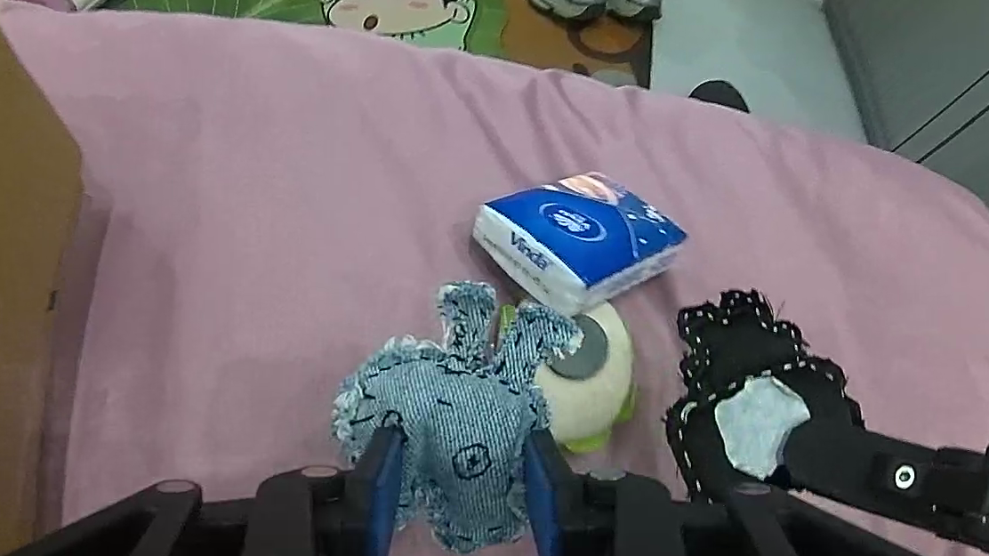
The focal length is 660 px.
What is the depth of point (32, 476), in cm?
17.0
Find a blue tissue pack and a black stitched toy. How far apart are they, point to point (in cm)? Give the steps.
Blue tissue pack: pixel (580, 242), depth ~ 21.7 cm
Black stitched toy: pixel (753, 398), depth ~ 16.2 cm
Offset across the image ~ 5.8 cm
Depth offset = 21.7 - 16.2 = 5.5 cm
Straight-line distance = sqrt(offset across the image**2 + depth offset**2) = sqrt(5.8**2 + 5.5**2) = 8.0 cm
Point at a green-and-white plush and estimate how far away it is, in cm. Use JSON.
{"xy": [593, 384], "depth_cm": 21.5}
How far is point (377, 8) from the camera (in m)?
0.864
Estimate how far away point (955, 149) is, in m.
0.848
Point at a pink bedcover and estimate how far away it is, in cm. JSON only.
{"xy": [260, 193], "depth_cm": 24.3}
